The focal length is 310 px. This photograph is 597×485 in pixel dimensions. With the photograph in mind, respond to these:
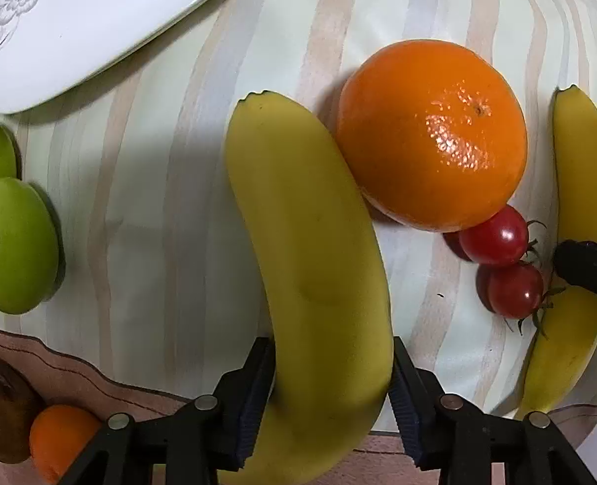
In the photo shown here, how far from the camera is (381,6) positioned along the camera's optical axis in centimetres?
10.2

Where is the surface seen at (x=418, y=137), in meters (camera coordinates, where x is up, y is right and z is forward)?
(0.029, 0.032, 0.074)

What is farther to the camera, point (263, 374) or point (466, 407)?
point (263, 374)

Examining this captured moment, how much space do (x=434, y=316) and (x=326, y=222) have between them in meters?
0.08

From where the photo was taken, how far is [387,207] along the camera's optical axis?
9.1 cm

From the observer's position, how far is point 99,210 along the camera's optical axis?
0.331 feet

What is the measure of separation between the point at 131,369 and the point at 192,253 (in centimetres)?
6.3

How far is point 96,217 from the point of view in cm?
10.1

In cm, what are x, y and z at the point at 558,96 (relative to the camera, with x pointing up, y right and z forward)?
(8.8, 14.4, 11.1)

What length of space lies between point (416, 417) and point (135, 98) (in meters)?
0.14

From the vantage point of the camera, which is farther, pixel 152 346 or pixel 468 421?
pixel 152 346

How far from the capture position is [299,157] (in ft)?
0.28

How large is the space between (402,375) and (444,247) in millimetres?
64

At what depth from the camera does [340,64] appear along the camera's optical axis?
10.7 centimetres

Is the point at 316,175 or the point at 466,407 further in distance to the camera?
the point at 316,175

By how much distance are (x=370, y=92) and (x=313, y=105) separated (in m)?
0.03

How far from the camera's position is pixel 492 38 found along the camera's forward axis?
10.7cm

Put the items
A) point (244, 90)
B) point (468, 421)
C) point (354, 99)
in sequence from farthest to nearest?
point (244, 90)
point (354, 99)
point (468, 421)

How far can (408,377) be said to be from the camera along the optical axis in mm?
79

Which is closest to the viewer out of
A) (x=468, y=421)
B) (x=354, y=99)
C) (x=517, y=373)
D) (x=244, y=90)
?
(x=468, y=421)

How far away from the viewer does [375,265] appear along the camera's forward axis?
87 mm

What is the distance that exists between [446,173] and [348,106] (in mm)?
36

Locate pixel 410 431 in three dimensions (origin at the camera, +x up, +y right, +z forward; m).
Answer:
(-0.049, 0.028, 0.064)
